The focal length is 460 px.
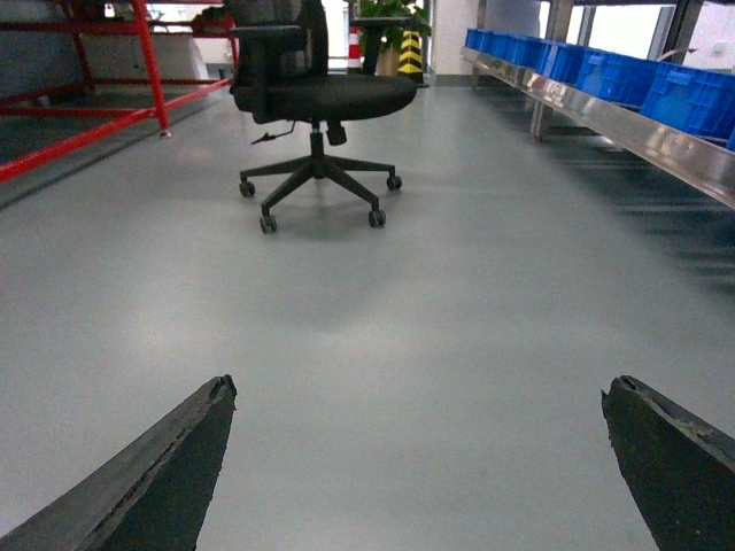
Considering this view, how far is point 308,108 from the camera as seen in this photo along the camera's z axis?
53.36 inches

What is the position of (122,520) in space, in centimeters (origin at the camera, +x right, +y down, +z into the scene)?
(-3.7, 3.4, 6.6)

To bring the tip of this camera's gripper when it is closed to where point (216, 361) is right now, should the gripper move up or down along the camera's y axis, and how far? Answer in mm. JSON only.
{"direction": "down", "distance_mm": 138}

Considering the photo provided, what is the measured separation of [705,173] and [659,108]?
1.268ft

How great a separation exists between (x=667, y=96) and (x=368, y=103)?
2.906 feet

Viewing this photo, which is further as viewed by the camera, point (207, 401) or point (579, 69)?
point (579, 69)

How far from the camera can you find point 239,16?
144.5cm

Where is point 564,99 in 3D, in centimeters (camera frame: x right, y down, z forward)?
(78.6, -78.4, 190.3)

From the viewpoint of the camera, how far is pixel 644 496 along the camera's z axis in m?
0.087

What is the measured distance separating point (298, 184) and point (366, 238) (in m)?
0.354

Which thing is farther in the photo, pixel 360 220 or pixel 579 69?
pixel 579 69

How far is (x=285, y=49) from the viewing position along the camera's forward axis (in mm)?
1587

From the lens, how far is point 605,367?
98.1cm

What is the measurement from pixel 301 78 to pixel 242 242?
25.74 inches

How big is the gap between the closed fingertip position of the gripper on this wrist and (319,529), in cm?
67.1

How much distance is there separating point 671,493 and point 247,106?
161.7 cm

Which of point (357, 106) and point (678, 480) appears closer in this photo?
point (678, 480)

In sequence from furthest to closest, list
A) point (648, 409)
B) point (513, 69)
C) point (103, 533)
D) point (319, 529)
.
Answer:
point (513, 69)
point (319, 529)
point (648, 409)
point (103, 533)

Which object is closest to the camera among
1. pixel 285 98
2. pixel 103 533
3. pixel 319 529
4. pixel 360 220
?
pixel 103 533

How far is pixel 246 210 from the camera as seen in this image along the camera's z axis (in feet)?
5.620

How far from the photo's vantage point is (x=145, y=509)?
0.071 meters

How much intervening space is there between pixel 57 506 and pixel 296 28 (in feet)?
4.730

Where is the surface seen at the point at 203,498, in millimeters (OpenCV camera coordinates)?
(-33, 41, 89)

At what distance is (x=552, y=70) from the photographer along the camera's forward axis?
6.824 ft

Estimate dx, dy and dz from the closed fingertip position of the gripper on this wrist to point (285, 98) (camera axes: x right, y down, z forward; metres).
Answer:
(-0.284, -0.596, 1.284)

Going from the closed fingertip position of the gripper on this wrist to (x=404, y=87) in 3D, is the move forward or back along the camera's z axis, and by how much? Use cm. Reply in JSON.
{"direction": "forward", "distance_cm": 146.2}

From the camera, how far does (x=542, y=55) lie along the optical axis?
2242mm
